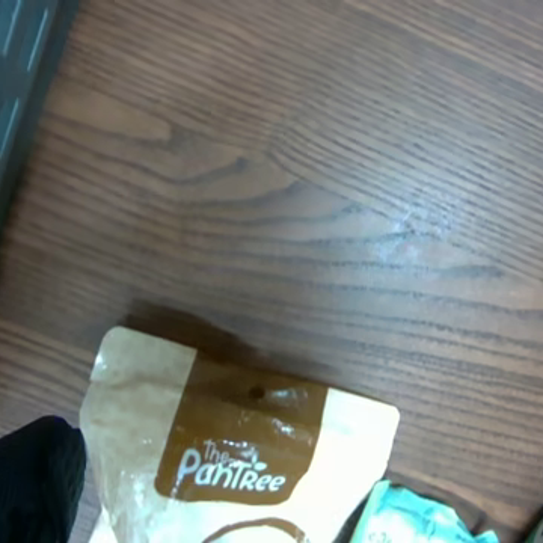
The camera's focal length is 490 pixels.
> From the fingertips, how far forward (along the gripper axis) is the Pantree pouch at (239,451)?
0.097 meters
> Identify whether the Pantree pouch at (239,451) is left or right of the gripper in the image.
left
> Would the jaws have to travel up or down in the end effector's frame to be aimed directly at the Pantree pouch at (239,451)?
down
